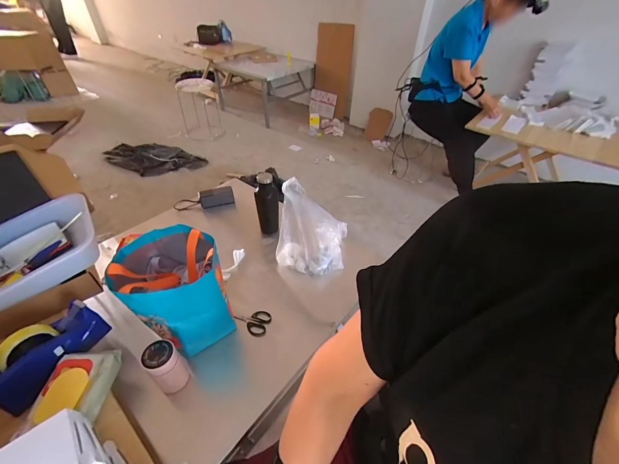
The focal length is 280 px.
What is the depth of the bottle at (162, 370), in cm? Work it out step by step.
Edge pixels: (148, 344), (182, 388)
Physical size ≈ 11.7 cm
Size in the image = √((182 - 148)² + (388 - 344)²) = 56 px
Distance from the camera = focal length × physical size / size in the image = 280 × 11.7 / 56 = 58.5 cm
